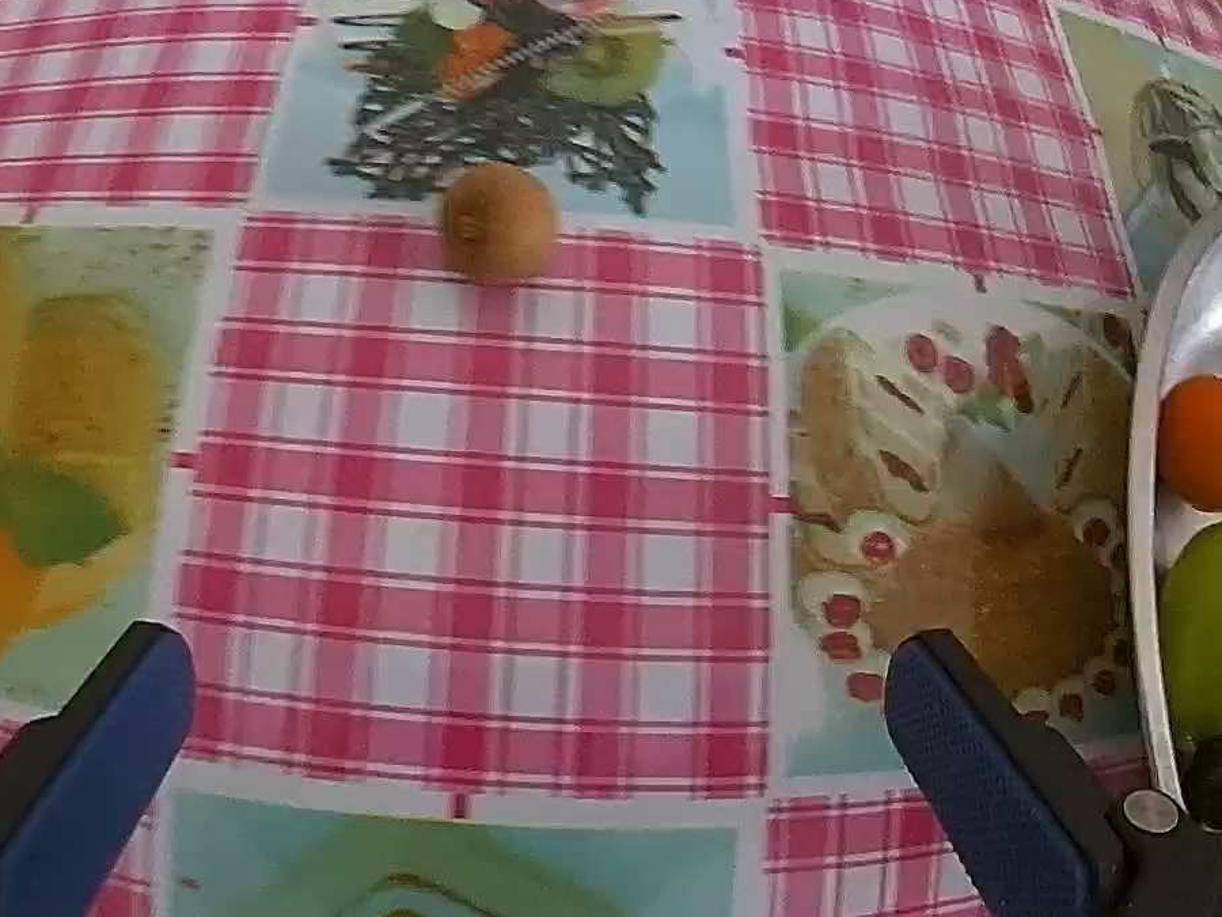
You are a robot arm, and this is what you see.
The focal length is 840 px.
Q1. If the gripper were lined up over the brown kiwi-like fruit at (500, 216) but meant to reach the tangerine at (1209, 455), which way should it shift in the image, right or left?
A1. right

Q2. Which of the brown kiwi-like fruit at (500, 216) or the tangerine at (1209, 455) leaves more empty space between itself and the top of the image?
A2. the tangerine

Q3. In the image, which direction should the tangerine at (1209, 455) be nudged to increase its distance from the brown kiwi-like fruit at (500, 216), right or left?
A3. right

